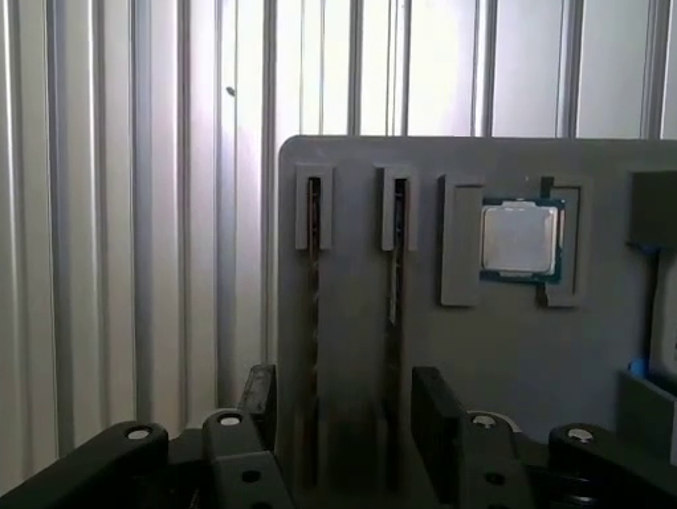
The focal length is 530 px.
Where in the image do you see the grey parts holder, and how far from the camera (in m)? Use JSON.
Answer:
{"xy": [505, 353], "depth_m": 0.248}

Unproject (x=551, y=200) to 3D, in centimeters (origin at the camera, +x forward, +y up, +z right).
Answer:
(23.1, 2.3, 9.2)

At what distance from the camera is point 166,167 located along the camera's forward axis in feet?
0.780

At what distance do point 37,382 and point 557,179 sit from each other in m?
0.259

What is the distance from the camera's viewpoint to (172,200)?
0.786 ft

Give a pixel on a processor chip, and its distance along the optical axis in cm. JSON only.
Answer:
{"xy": [521, 239], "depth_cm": 23.4}

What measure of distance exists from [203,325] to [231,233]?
46 mm

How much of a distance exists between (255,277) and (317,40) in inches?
4.44

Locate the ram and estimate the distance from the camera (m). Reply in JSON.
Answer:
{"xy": [313, 298], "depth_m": 0.239}

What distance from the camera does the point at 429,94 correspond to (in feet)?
0.785

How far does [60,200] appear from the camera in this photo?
0.777ft

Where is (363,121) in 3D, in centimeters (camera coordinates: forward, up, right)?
(23.9, 6.1, 1.1)

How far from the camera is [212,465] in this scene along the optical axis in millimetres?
93

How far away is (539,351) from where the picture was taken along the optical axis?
0.249 metres

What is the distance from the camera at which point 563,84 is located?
24.2cm

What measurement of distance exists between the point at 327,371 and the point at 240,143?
0.113 metres

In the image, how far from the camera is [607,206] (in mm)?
241
